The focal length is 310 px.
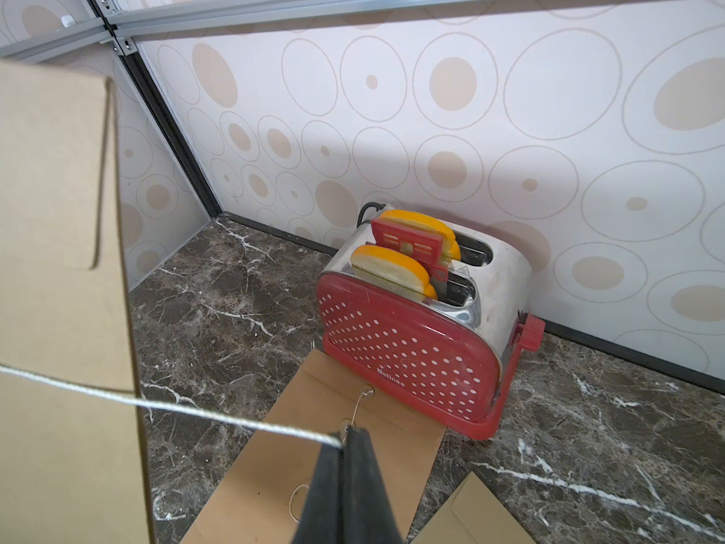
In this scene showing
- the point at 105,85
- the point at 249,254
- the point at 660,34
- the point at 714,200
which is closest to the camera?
the point at 105,85

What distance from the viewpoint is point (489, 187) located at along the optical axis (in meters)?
0.458

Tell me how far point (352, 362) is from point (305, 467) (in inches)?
5.76

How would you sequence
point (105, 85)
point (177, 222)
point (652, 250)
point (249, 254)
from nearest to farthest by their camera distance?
point (105, 85)
point (652, 250)
point (249, 254)
point (177, 222)

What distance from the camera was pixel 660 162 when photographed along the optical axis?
34.3 cm

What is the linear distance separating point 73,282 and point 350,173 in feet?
1.676

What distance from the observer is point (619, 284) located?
454 mm

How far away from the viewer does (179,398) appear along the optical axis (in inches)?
20.20

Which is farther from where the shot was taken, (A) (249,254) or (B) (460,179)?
(A) (249,254)

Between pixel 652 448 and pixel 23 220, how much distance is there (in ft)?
1.941

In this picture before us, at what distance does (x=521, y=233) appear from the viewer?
480 mm

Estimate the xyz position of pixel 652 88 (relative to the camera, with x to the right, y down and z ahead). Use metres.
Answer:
(0.273, -0.162, 0.309)

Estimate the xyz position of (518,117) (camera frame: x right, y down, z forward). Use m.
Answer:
(0.184, -0.171, 0.380)

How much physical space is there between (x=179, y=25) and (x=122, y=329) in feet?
1.960

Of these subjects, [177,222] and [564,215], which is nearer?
[564,215]

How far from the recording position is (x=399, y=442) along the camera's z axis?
431 millimetres

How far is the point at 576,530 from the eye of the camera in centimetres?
36.1

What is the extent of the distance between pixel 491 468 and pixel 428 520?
0.323ft

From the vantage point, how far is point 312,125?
0.538 metres

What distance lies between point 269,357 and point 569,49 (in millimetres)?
552

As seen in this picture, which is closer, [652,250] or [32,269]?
[32,269]

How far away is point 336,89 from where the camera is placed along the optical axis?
46.9 centimetres

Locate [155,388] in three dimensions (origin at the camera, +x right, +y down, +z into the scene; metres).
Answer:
(-0.362, 0.190, 0.529)
